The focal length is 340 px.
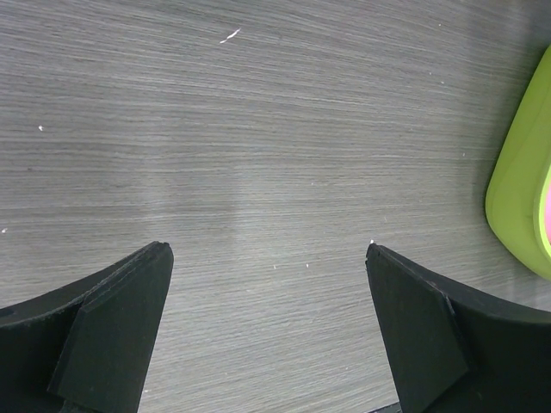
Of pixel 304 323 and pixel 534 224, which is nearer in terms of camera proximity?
pixel 304 323

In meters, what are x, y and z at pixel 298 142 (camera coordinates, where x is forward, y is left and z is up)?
(0.313, -0.020, 0.061)

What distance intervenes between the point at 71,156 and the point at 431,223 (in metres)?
0.367

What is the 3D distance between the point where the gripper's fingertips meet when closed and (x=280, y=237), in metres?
0.162

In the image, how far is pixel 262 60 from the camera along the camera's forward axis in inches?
11.56

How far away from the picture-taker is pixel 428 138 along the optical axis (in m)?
0.384

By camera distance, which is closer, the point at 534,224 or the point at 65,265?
the point at 65,265

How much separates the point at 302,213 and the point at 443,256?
0.205 m

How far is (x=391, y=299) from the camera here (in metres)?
0.119

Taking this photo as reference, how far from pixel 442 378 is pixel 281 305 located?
0.786 ft

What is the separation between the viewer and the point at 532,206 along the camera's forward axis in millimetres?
357

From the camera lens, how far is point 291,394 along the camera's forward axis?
326mm

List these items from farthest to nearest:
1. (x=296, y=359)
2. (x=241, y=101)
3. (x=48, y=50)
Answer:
1. (x=296, y=359)
2. (x=241, y=101)
3. (x=48, y=50)

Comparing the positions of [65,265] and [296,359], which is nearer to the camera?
[65,265]

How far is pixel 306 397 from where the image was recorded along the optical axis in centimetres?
33.3

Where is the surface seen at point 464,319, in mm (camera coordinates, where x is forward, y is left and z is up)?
(74, -42, -25)

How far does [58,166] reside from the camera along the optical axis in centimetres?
23.4

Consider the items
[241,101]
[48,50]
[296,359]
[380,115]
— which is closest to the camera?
[48,50]

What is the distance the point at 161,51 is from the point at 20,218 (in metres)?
0.157

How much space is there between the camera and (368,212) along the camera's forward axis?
0.352 m

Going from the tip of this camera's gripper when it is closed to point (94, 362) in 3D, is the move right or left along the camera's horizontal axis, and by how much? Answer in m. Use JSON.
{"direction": "left", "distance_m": 0.043}

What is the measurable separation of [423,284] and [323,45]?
0.936ft

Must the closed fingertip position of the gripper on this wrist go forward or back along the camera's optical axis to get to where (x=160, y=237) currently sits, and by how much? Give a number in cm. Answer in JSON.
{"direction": "forward", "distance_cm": 11.7}

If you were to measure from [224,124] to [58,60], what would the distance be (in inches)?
4.83

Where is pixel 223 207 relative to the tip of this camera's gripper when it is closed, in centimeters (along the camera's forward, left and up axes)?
(13.7, 4.1, 1.9)

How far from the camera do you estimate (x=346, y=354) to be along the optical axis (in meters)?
0.351

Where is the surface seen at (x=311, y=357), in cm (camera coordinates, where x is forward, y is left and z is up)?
(33.3, -3.4, -14.8)
